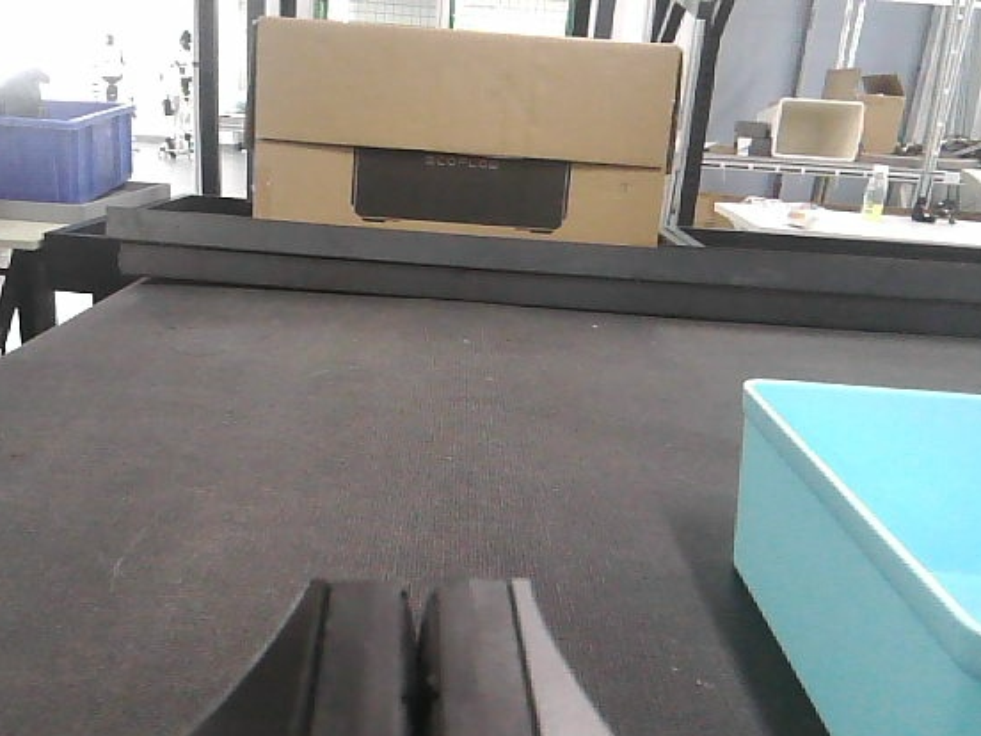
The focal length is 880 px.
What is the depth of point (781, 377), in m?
0.804
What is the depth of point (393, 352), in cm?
80.5
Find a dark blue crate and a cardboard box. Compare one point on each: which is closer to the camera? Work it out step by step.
Dark blue crate: pixel (16, 153), depth ≈ 152.9 cm
Cardboard box: pixel (462, 127), depth ≈ 96.7 cm
Compare the depths: 96.7 < 152.9
Closer to the camera: cardboard box
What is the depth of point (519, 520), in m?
0.508
